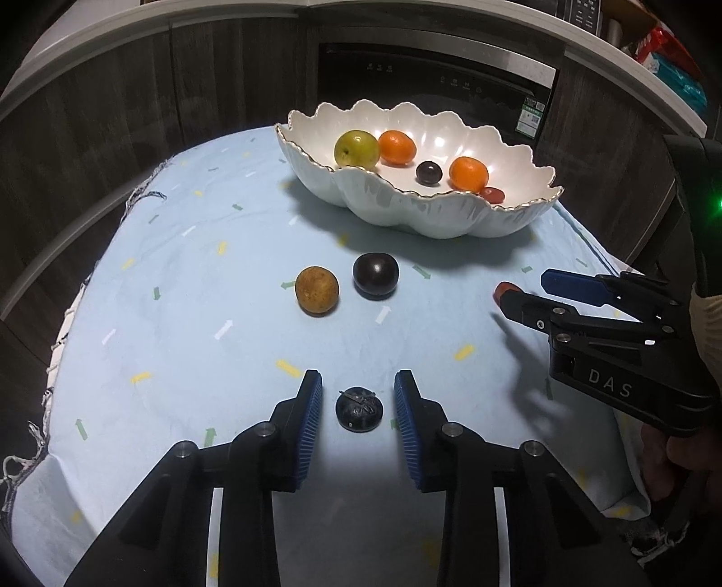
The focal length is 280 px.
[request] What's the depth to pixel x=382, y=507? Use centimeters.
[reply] About 10 centimeters.
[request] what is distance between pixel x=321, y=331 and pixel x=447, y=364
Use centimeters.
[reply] About 7 centimeters.
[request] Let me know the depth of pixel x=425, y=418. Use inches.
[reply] About 3 inches.
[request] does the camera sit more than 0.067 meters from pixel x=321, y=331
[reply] Yes.
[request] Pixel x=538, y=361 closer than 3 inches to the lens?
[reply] No.
